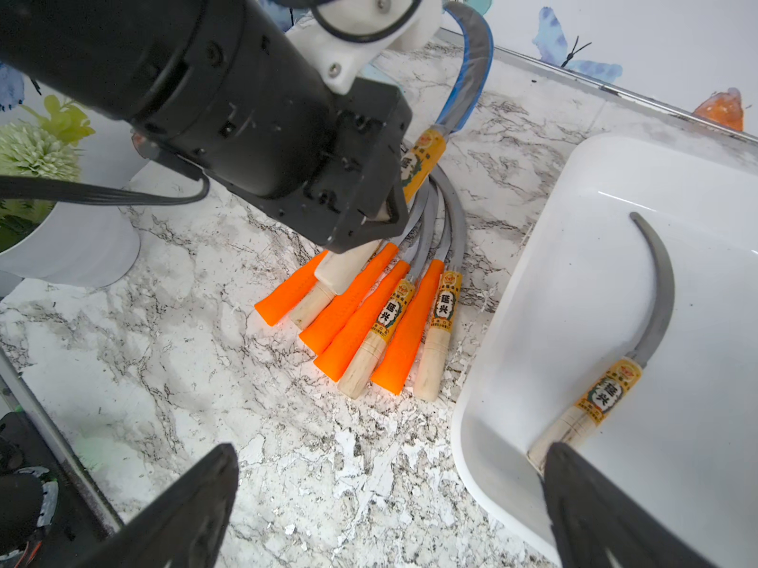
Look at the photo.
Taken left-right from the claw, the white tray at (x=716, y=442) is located 288 millimetres right.
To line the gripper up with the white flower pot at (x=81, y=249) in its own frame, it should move 327 millimetres left and 37 millimetres down.
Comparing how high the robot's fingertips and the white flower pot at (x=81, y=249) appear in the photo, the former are lower.
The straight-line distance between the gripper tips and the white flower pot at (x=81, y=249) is 417 millimetres.
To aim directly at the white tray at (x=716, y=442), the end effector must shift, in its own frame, down.
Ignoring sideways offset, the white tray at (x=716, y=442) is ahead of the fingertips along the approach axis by 128 millimetres.
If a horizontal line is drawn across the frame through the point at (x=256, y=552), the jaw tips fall above it.
